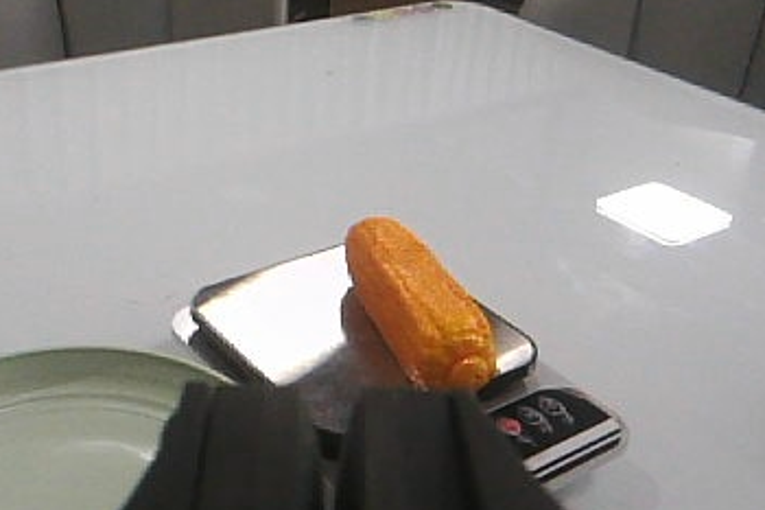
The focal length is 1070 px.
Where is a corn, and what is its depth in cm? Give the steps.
Location: (425, 314)
Opposite edges: (379, 330), (454, 281)
Apparent span = sqrt((454 - 379)^2 + (330 - 281)^2) = 90 px
Actual span ≈ 4.3 cm
Distance from the camera = focal length * actual span / apparent span = 1070 * 4.3 / 90 = 51.1 cm
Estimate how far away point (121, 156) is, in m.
0.793
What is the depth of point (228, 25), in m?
1.273
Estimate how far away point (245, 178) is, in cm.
77.3
